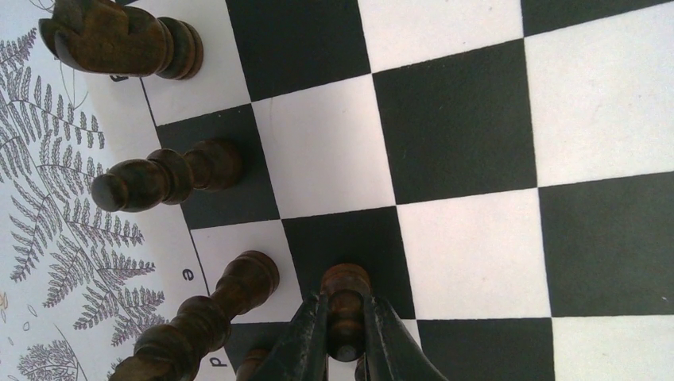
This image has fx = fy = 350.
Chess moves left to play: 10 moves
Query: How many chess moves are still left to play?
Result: There are 10 moves left to play.
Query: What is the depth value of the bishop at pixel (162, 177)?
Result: 8.1 cm
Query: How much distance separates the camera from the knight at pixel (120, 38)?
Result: 7.8 cm
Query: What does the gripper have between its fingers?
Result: A dark brown wooden chess piece
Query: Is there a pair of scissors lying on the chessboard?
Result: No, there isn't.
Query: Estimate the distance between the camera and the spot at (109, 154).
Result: 12.4 cm
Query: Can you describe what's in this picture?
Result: A dark gripper reaches over a black and white chessboard with several dark brown wooden chess pieces, with a fern-patterned surface at the left.
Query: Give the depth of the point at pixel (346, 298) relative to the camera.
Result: 9.4 cm
